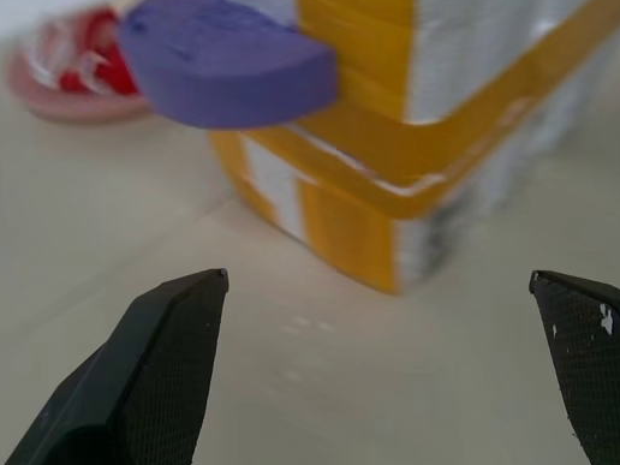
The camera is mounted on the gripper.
**Question:** Which is farther away in this picture, pixel (329, 65) or pixel (559, 376)?
**Answer:** It's pixel (329, 65).

**Question:** Is pixel (388, 94) farther from the camera than pixel (320, 195), or is it the other way around?
**Answer:** Pixel (320, 195), by depth.

**Question:** From this vantage point, how far off is pixel (362, 242)?
**Answer:** Around 249 millimetres.

**Question:** Checking: how far is pixel (81, 73) from my camera right now?
**Answer:** Looks like 430 millimetres.

**Question:** What depth would a depth sensor at the camera report for pixel (474, 228)?
**Answer:** That's 284 millimetres.

